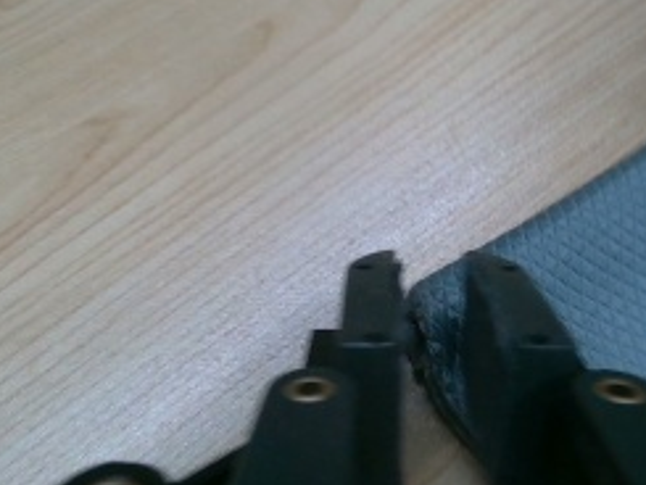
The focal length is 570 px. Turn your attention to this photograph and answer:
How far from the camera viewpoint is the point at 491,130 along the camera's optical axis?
5.46 inches

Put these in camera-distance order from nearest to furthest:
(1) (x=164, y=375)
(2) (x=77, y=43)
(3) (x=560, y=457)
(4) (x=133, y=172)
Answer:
(3) (x=560, y=457)
(1) (x=164, y=375)
(4) (x=133, y=172)
(2) (x=77, y=43)

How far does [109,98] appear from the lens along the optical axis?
0.495 ft

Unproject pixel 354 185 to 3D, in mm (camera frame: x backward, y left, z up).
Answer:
(-134, -8, 13)

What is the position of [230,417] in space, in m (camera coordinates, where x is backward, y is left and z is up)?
(-0.111, 0.018, -0.034)

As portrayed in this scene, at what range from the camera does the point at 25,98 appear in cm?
15.2

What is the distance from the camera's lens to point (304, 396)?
2.75 inches

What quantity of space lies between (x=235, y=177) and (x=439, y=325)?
0.07 meters

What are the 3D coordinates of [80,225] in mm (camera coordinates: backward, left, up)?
(-134, 54, 4)

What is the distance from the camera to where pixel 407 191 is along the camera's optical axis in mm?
132

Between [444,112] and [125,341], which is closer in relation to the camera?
[125,341]

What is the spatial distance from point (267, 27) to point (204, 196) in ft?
0.18

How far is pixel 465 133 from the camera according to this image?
0.456ft

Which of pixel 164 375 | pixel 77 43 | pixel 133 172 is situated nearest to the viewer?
pixel 164 375

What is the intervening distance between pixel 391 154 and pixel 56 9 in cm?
10.4

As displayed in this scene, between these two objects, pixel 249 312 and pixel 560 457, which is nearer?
pixel 560 457

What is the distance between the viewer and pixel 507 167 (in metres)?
0.13

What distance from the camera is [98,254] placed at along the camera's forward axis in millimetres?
130

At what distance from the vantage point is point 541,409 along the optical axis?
7.1cm

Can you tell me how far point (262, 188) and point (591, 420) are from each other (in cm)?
9.2

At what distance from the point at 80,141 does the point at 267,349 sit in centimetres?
7.2

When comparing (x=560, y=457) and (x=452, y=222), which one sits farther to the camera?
(x=452, y=222)

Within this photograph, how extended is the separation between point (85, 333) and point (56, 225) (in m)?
0.03
